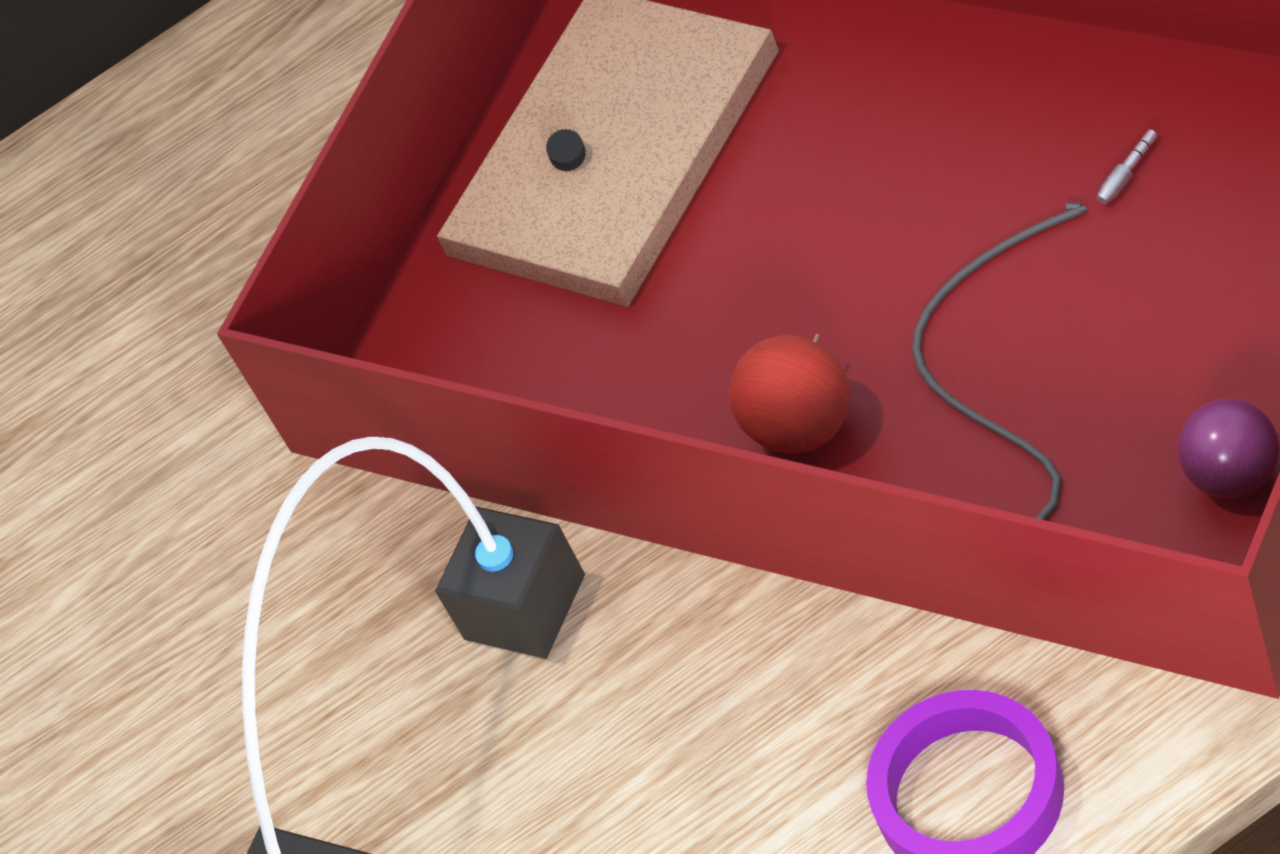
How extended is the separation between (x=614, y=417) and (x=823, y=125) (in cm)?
22.5

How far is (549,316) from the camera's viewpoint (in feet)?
6.77

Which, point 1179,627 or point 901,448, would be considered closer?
point 1179,627

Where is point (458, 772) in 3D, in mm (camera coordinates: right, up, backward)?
(-97, -185, -1908)

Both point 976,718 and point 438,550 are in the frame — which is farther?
point 438,550

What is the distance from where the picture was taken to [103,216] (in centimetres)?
220.7

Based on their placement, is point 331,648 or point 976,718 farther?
point 331,648

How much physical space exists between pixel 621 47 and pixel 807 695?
18.22 inches

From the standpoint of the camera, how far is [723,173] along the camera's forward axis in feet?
6.85

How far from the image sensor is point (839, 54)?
211.5cm

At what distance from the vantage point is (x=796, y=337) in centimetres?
193.4

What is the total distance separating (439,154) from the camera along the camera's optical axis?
2133 millimetres

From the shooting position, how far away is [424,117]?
2.11 metres

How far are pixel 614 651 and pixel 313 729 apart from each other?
173 mm

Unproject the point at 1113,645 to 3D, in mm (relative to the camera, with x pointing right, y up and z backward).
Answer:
(243, -112, -1828)

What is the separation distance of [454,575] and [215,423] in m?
0.25

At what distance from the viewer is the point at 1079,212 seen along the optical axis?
6.553ft
